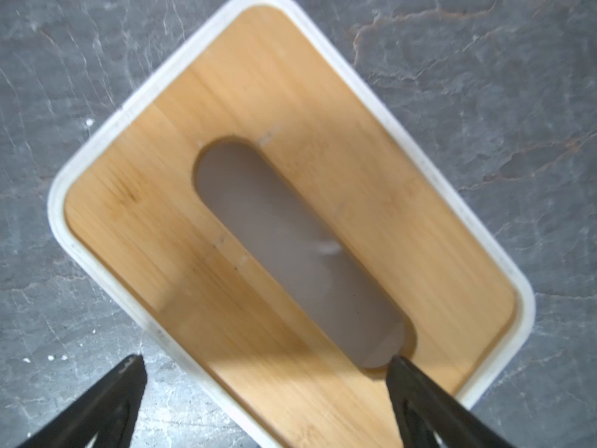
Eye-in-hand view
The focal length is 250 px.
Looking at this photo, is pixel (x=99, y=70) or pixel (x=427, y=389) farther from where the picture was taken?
pixel (x=99, y=70)

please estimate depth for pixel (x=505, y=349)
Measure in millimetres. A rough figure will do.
193

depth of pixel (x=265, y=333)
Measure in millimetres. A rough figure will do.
158

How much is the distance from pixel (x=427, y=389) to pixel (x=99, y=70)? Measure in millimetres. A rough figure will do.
211

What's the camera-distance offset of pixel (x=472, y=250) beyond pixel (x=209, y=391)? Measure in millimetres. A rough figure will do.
33

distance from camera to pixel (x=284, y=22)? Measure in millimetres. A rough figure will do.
157

